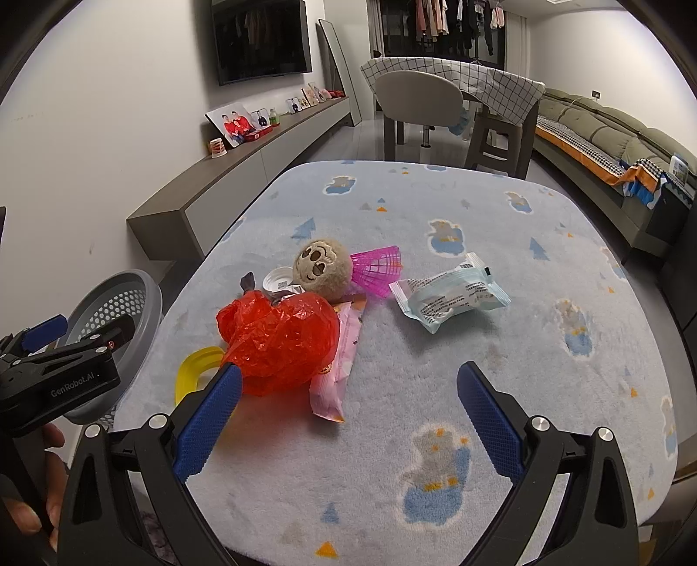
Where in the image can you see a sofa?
[610, 131]

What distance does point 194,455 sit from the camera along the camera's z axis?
0.063 m

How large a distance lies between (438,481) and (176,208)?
0.861 metres

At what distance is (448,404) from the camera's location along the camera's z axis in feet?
0.658

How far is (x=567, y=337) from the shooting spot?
22.5cm

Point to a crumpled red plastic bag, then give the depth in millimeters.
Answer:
(279, 342), 153 millimeters

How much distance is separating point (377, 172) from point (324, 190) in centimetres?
13.0

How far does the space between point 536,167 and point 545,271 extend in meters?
2.327

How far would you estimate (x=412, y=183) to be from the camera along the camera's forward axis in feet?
1.551

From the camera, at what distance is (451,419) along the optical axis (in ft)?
0.629

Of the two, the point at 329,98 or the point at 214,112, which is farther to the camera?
the point at 329,98

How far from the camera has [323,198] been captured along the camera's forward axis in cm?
44.9

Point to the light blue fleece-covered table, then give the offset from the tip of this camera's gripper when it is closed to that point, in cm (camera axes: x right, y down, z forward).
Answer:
[436,392], offset (7.2, 4.5, 8.1)

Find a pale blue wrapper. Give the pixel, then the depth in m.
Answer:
(449, 294), 0.237 m

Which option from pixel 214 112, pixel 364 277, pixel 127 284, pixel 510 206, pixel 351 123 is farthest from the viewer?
pixel 351 123

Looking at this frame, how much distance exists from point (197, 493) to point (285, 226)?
0.367 m

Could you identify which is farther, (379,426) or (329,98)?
(329,98)

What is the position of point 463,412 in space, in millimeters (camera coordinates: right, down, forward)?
(95, 96, 194)

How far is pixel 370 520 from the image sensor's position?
14.3 cm

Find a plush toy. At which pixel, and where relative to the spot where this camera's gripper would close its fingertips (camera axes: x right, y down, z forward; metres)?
[320,266], offset (-0.029, -0.067, 0.131)

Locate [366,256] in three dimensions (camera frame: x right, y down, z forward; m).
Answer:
(0.017, -0.042, 0.276)

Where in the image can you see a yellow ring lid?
(194, 364)

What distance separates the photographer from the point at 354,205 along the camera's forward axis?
422 millimetres
